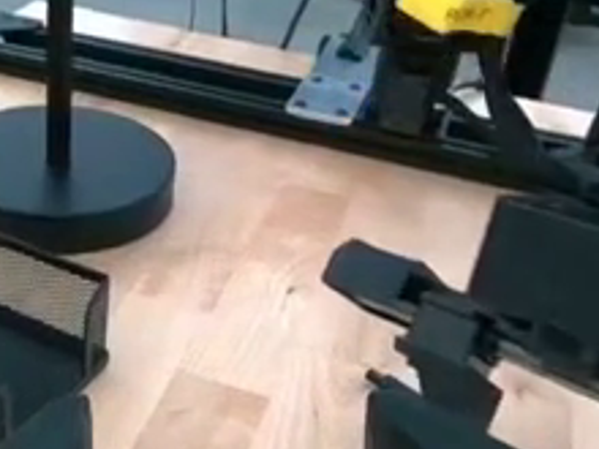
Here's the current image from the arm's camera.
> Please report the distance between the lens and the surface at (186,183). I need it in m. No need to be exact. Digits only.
0.60
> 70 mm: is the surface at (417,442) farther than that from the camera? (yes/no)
yes
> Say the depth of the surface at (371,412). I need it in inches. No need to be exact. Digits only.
4
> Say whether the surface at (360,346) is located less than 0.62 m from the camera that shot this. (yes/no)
yes
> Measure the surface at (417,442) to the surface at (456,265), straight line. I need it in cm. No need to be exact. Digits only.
47
